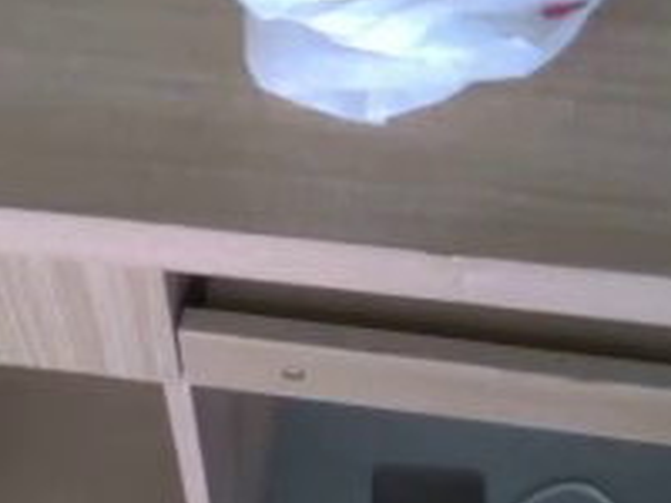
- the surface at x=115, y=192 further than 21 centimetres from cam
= yes
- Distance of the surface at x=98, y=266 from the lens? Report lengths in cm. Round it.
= 45
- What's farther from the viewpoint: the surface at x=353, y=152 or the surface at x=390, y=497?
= surface at x=390, y=497
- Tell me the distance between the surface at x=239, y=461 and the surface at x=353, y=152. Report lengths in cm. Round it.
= 37
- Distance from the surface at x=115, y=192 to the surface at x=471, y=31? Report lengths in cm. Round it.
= 14
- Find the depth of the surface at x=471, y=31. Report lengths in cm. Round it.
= 41
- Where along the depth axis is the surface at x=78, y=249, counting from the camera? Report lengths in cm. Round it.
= 42
